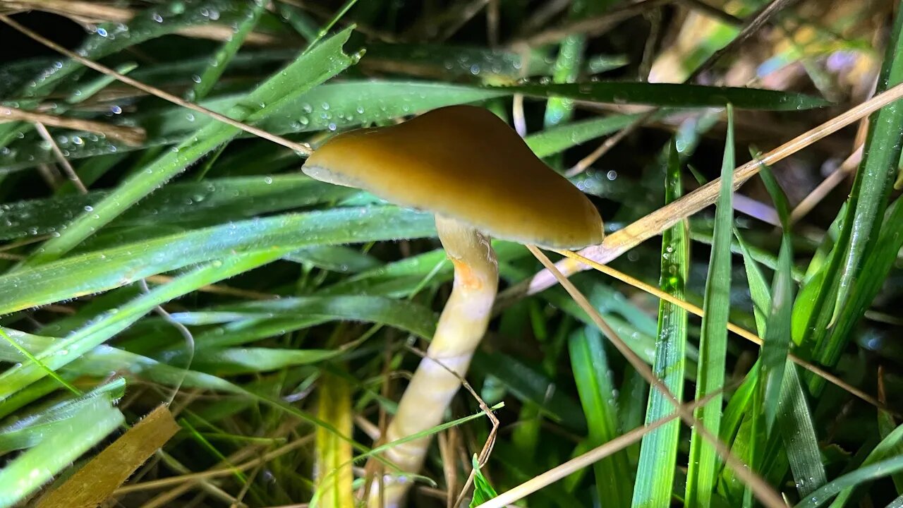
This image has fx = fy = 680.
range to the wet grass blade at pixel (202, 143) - 0.099 metres
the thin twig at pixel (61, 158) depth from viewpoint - 0.103 metres
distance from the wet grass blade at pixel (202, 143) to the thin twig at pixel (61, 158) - 0.023 metres
